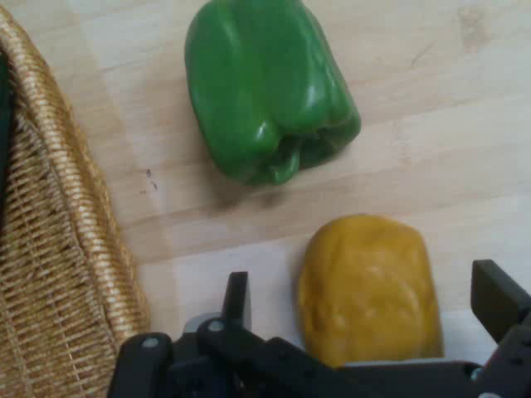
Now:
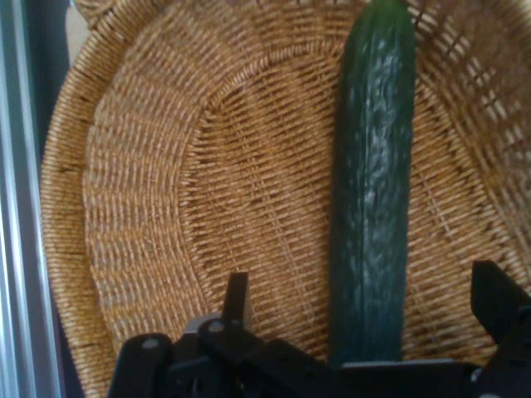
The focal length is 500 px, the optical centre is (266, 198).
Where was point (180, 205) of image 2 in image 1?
out of view
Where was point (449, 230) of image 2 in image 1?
[40, 270]
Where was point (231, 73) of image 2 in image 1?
out of view
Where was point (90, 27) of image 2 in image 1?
out of view
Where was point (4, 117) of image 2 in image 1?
out of view
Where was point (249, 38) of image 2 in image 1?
out of view
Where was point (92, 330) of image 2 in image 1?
out of view
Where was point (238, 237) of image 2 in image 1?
out of view
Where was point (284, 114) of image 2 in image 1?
out of view
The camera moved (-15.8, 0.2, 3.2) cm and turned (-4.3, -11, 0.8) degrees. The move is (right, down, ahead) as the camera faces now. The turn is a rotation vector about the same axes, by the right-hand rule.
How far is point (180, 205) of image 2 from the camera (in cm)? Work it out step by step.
In image 1: out of view, so can't triangulate
Estimated depth ≈ 31.1 cm
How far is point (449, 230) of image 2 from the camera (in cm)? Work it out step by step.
In image 1: (40, 270)
Lens distortion: small
Corrected for the turn = (40, 270) rotated by (4.3, 11, -0.8) degrees = (150, 231)
Parallax in x = 150 − 449 = -299 px
Pixels from centre = 150 − 266 = -116 px
Depth = (focal length × move right − pixels from centre × move ahead) ÷ parallax = (500 × (-15.8) − (-116) × 3.2) ÷ (-299) = (-7900 − (-371.2)) ÷ (-299) = -7528.8 ÷ (-299) = 25.2 cm
